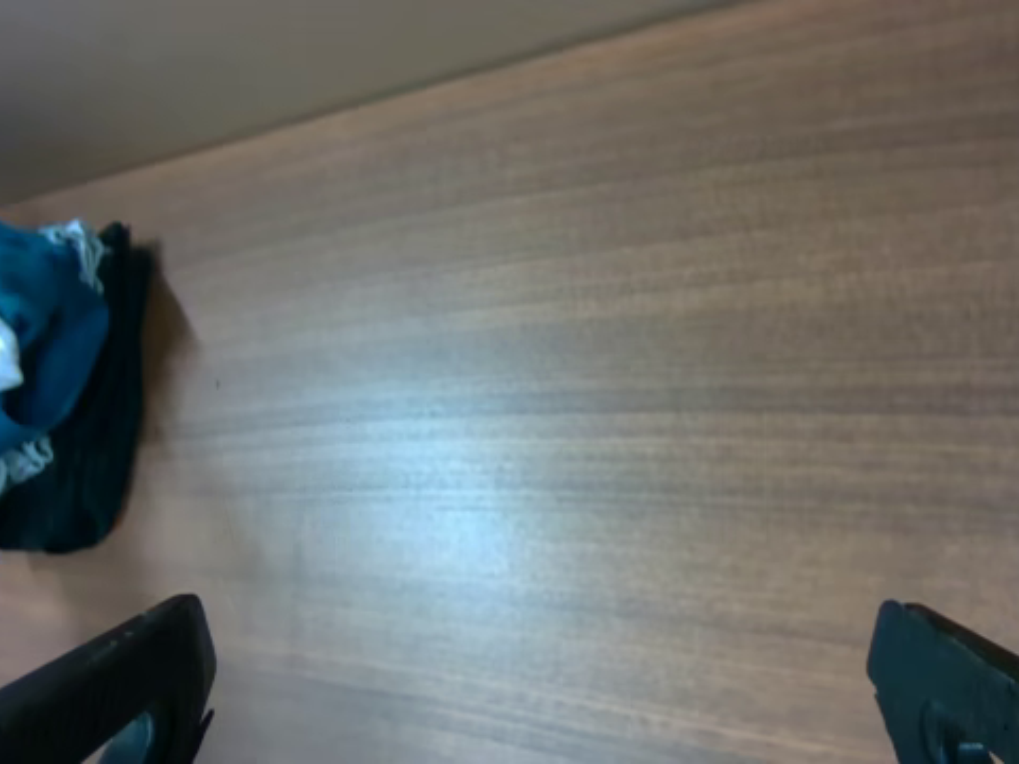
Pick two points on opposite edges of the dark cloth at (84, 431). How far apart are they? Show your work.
Actual size ≈ 21.4 cm
Edge pixels: (32, 549), (150, 283)
Size in pixels = √((150 - 32)² + (549 - 283)²) = 291 px
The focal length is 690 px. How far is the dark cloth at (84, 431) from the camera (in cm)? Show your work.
Depth = focal length × actual size / size in pixels = 690 × 21.4 / 291 = 50.7 cm
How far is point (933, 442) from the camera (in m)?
0.29
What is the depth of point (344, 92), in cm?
48.6
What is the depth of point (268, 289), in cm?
49.2
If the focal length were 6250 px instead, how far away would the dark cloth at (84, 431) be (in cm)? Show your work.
Depth = focal length × actual size / size in pixels = 6250 × 21.4 / 291 = 459.6 cm
